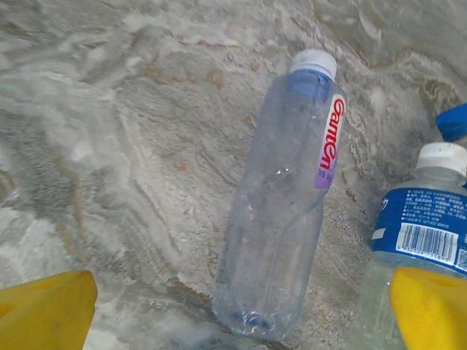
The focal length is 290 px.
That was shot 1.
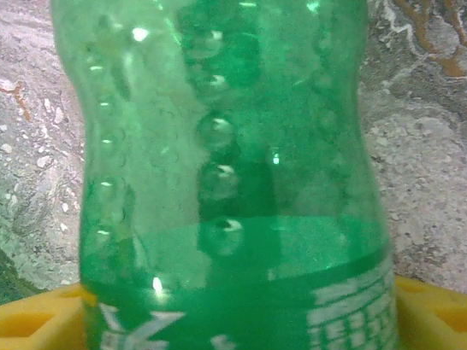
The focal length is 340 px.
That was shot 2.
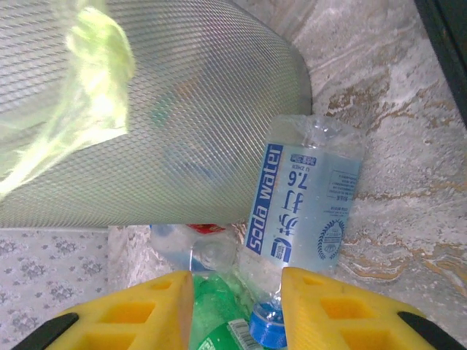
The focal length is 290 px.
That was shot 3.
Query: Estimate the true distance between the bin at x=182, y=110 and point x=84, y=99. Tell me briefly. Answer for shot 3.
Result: Going straight from the bin at x=182, y=110 to point x=84, y=99 covers 0.064 meters.
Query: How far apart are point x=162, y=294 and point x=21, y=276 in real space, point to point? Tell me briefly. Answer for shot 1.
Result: The distance separating point x=162, y=294 and point x=21, y=276 is roughly 0.084 meters.
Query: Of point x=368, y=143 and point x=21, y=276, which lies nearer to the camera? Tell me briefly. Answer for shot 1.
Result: Weighing point x=368, y=143 against point x=21, y=276 for camera distance, the nearer is point x=21, y=276.
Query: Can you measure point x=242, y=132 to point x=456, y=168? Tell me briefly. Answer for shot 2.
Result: distance from point x=242, y=132 to point x=456, y=168 is roughly 0.063 meters
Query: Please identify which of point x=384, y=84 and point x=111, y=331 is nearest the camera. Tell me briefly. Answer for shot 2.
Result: Checking point x=384, y=84 against point x=111, y=331, the one with less depth is point x=111, y=331.
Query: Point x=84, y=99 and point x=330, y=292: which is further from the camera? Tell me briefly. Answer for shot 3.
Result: Looking at point x=84, y=99 and point x=330, y=292, the one further back is point x=84, y=99.
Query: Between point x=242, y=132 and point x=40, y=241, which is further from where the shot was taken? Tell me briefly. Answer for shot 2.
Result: Of point x=40, y=241 and point x=242, y=132, the more remote from the camera is point x=40, y=241.
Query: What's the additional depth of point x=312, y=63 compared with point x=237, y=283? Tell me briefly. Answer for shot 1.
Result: The difference in camera distance, point x=312, y=63 minus point x=237, y=283, is 0.030 meters.
